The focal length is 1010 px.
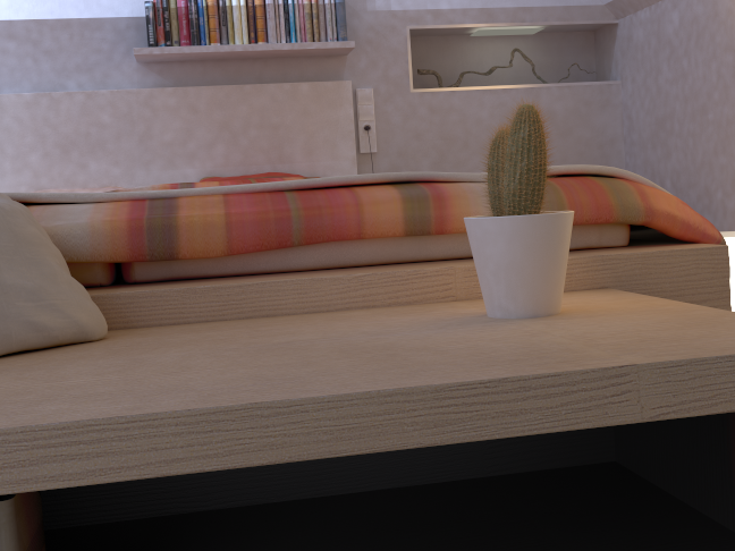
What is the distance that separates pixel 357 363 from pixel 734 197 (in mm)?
3156

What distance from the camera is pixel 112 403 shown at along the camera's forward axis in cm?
89

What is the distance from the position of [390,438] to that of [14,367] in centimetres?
50

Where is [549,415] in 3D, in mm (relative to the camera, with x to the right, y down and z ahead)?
(161, 124, 887)

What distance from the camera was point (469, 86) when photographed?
4.91m

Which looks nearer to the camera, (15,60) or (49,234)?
(49,234)

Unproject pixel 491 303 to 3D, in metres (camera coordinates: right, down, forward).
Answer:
(0.16, 0.04, 1.29)

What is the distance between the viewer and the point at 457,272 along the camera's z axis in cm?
153

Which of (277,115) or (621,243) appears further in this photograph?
(277,115)

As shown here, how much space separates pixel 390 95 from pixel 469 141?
0.42m

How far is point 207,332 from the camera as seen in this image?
1.35 metres

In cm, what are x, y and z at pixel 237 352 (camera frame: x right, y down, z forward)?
(-15, 9, 115)

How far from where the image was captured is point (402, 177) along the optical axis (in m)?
1.73

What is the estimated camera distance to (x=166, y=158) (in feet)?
14.1

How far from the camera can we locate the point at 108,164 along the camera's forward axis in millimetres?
4265

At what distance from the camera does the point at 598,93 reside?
186 inches

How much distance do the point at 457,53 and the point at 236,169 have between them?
130 centimetres

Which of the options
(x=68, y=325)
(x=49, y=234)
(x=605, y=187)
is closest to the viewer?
(x=68, y=325)

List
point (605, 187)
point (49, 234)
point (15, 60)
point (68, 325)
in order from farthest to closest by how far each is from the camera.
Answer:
point (15, 60), point (605, 187), point (49, 234), point (68, 325)

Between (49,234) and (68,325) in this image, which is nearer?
(68,325)

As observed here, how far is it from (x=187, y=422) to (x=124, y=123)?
11.9ft

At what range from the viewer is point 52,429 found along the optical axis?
0.82 m

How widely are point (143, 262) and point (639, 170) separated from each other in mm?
3465
